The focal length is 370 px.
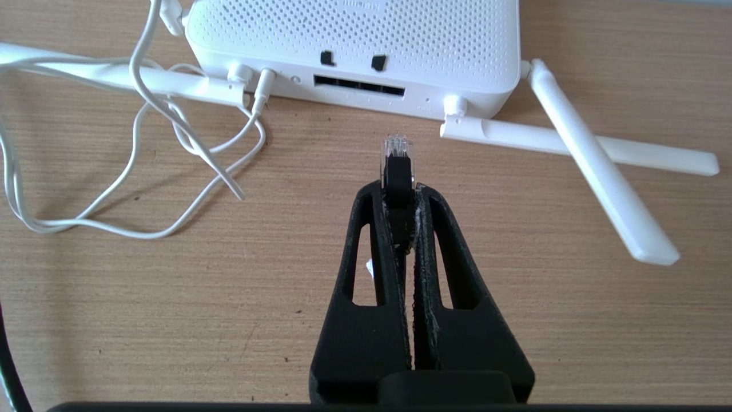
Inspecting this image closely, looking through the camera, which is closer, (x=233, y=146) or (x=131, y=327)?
(x=131, y=327)

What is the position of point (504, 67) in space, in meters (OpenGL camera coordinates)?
(0.083, 0.086, -0.224)

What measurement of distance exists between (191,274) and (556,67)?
0.926 ft

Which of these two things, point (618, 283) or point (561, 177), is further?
point (561, 177)

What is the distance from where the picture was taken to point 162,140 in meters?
0.238

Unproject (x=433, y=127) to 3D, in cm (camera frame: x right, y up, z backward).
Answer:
(4.4, 5.4, -24.5)

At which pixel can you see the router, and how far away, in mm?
[354,39], 225 mm

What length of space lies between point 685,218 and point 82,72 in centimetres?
39.3

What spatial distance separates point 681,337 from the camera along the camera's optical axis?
203 mm

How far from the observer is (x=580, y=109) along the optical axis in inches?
10.06

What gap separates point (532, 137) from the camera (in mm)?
229

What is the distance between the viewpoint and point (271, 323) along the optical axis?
203mm

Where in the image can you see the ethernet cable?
[397, 166]

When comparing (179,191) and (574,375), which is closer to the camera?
(574,375)

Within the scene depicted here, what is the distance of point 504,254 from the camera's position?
216mm

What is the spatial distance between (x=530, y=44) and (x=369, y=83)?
0.441 feet

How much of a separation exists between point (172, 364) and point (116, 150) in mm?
138

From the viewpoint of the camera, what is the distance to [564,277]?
0.699 feet

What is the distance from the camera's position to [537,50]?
0.273 m
